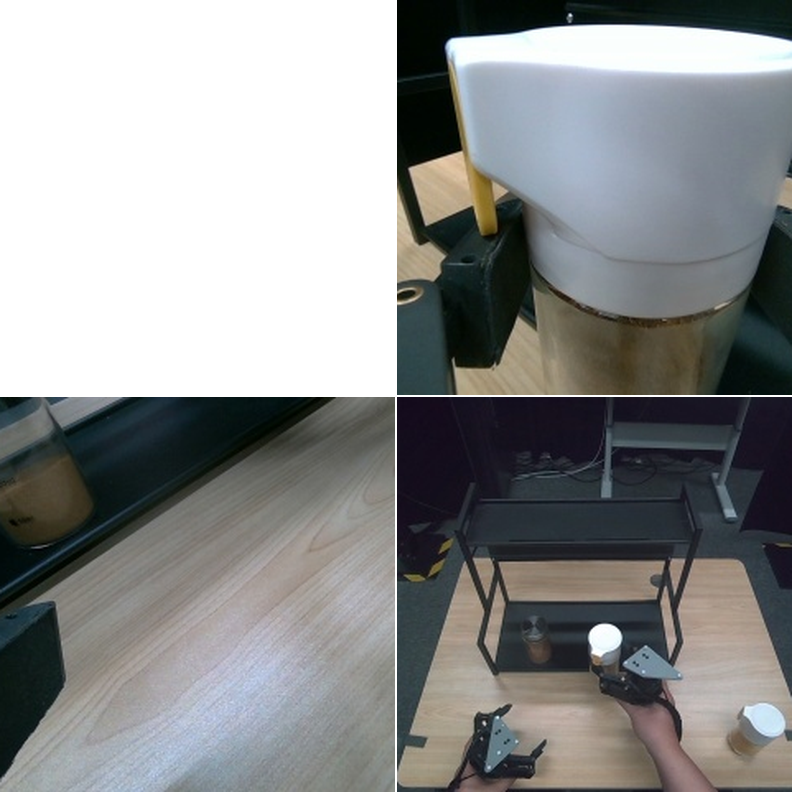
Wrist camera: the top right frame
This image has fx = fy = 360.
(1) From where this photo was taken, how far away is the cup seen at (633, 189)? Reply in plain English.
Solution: 5.3 cm.
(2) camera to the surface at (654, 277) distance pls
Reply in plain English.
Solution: Depth: 6.1 cm.
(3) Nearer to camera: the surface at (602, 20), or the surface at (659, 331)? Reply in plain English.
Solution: The surface at (659, 331), I think.
